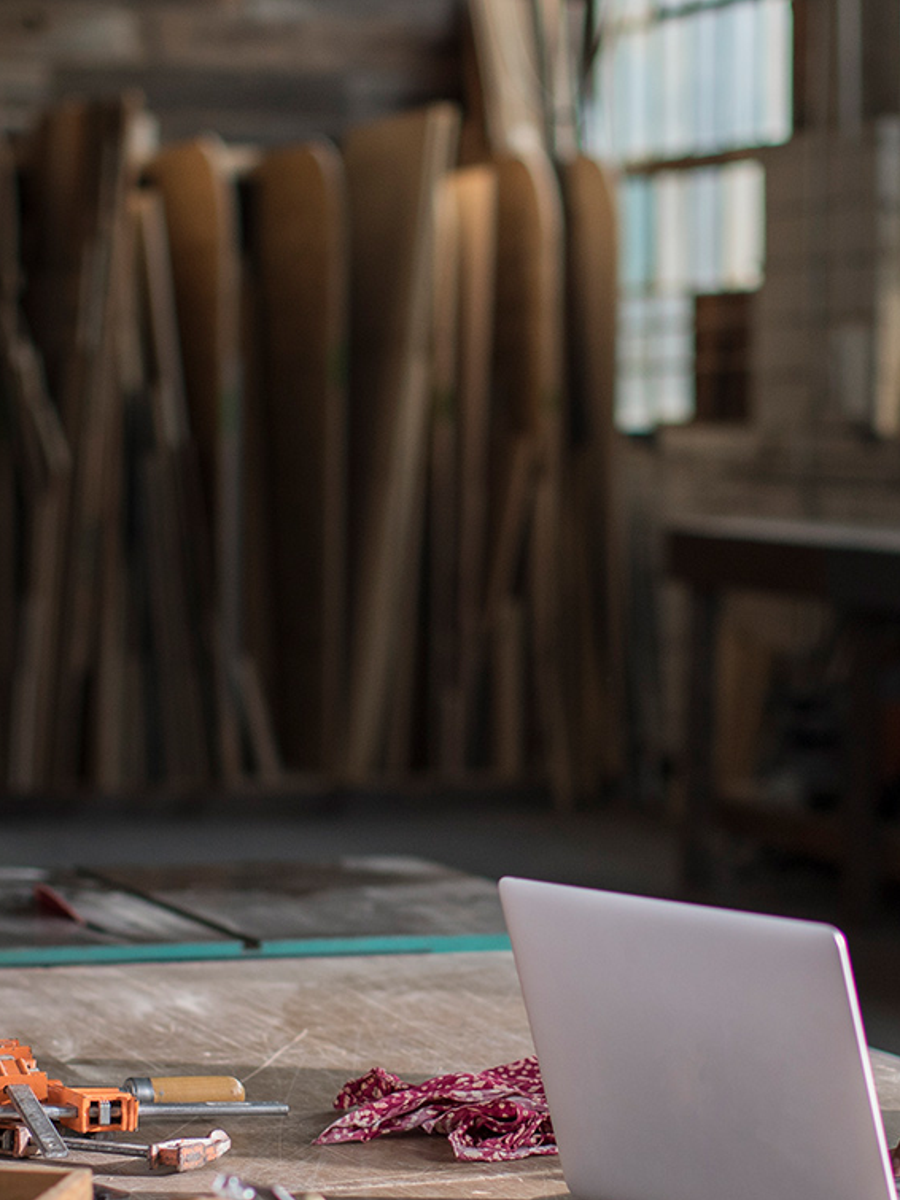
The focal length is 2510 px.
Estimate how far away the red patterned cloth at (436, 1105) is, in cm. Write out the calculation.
Edges: (314, 1140), (551, 1126)
Real size: about 18.8 cm
Size in the image = sqrt((551 - 314)^2 + (1140 - 1126)^2) = 237 px
Depth = focal length * real size / size in the image = 2510 * 18.8 / 237 = 199.1 cm
